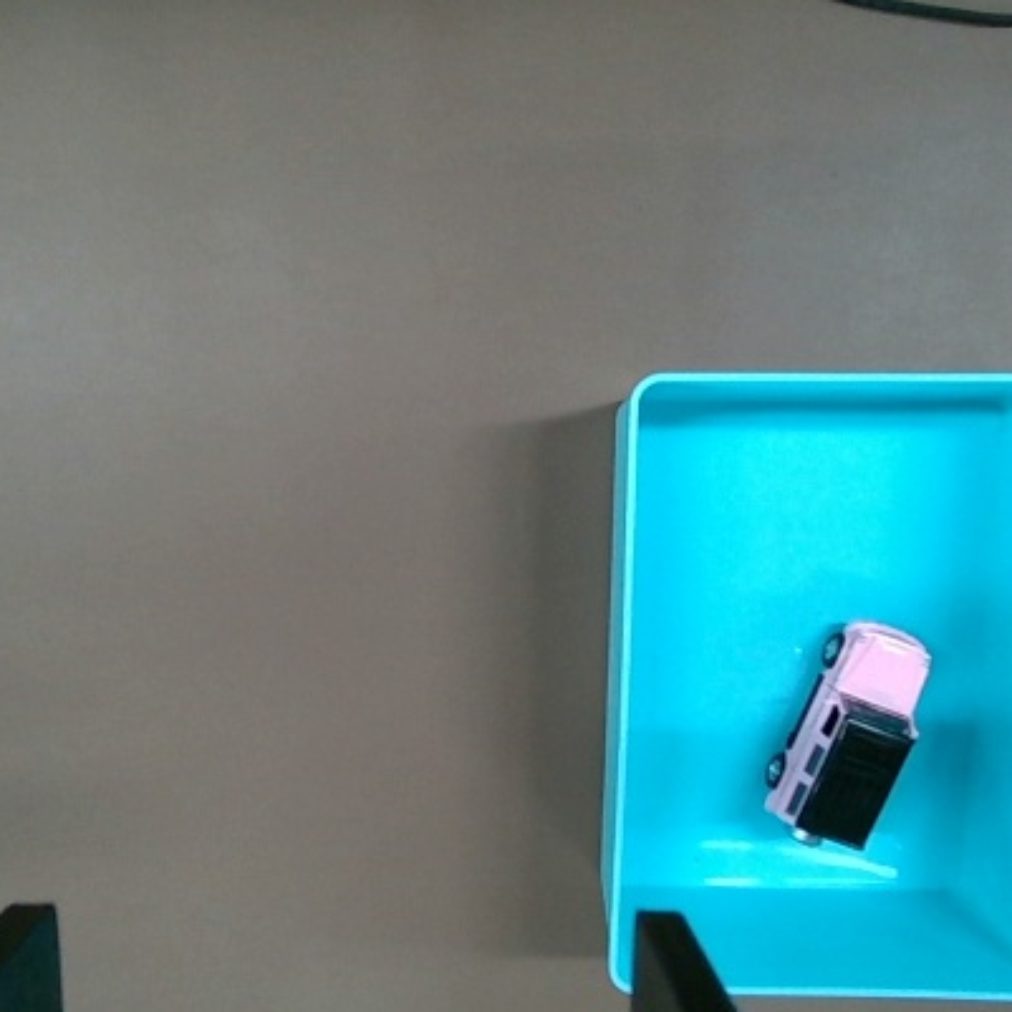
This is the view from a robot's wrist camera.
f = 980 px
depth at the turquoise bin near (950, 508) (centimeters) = 55.3
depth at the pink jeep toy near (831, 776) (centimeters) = 53.2
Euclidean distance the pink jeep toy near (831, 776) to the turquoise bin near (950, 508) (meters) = 0.168
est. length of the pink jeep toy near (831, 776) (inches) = 5.1
